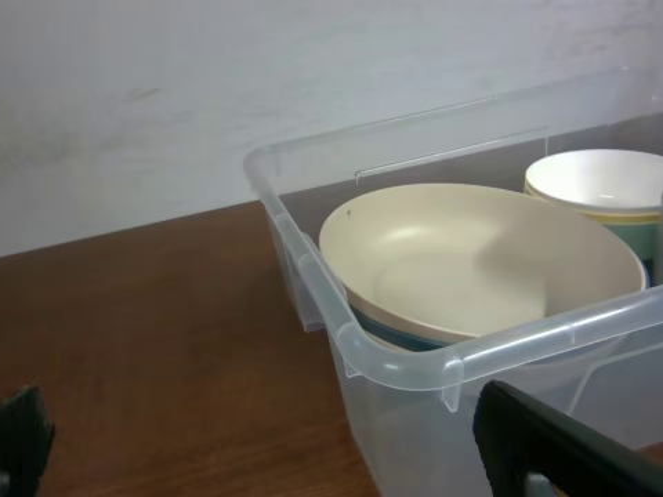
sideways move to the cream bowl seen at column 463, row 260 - Right: 0.165 meters.
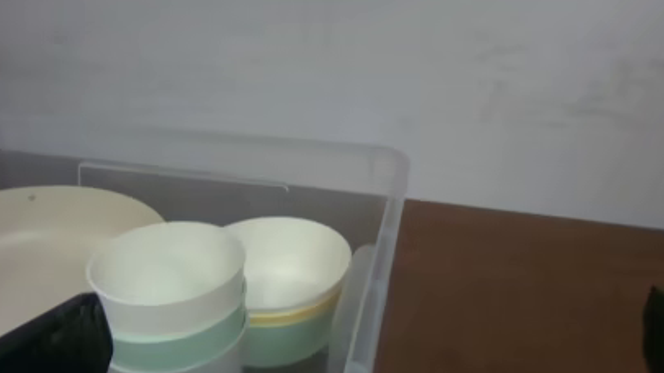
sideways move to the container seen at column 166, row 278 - Left: 0.105 meters.
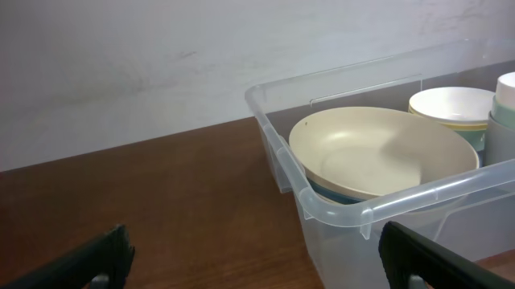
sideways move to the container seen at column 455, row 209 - Right: 0.134 meters.
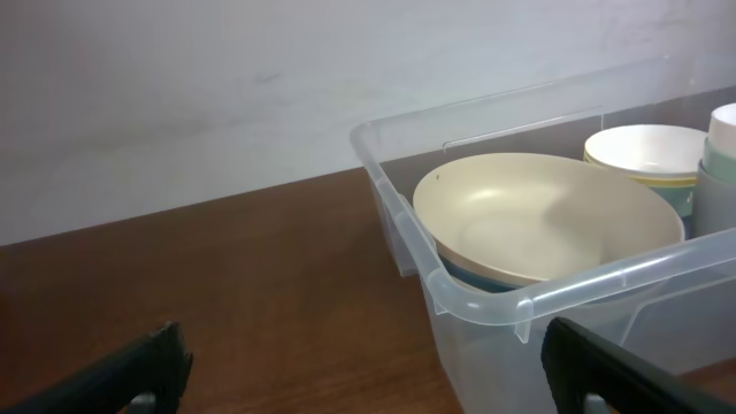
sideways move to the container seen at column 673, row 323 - Right: 0.164 meters.
